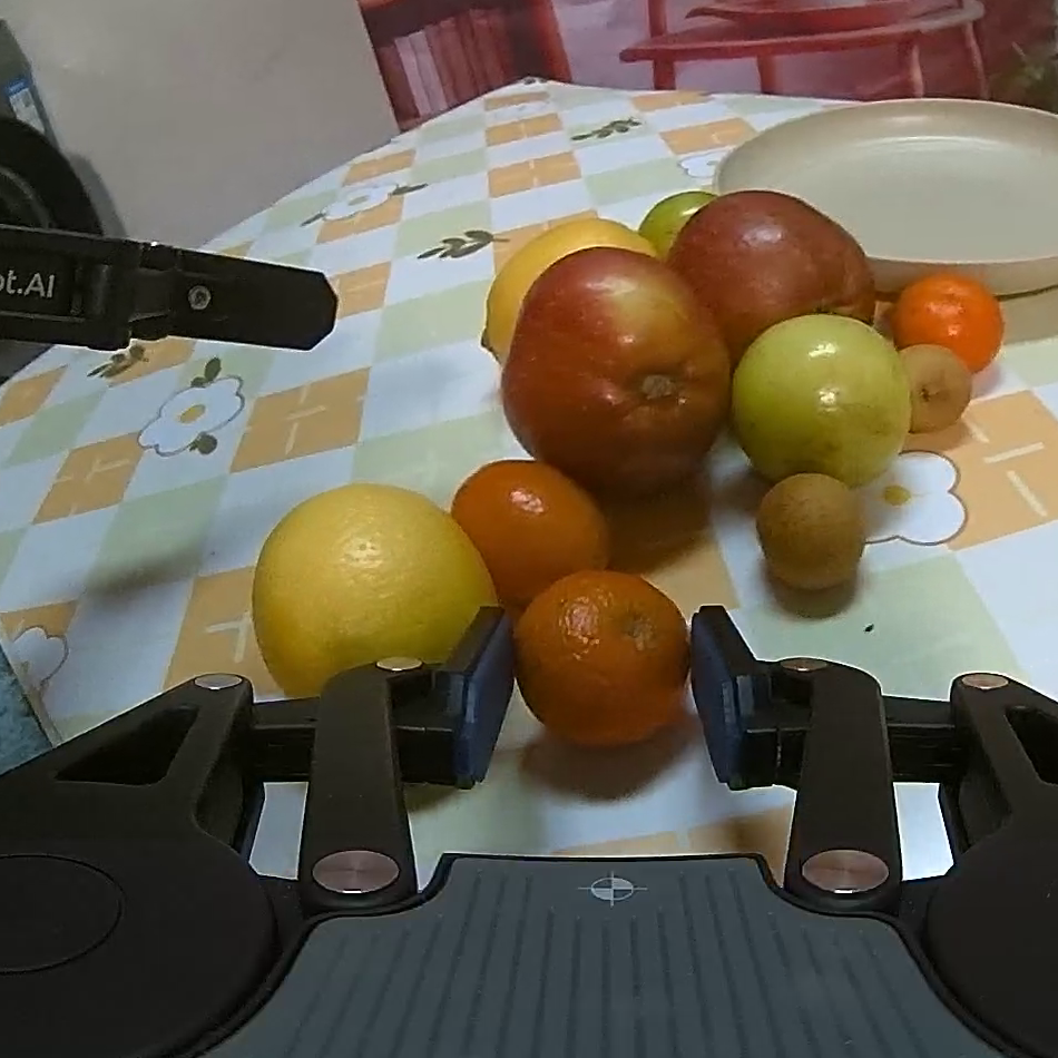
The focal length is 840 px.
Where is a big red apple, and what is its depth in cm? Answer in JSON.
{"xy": [618, 355], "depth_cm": 19.5}
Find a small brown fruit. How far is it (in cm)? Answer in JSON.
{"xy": [810, 521], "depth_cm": 18.6}
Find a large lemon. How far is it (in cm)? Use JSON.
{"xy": [364, 571], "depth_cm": 15.7}
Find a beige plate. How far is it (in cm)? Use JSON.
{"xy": [1020, 199], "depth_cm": 32.9}
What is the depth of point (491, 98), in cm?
68.1
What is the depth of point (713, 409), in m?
0.208
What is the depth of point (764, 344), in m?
0.208
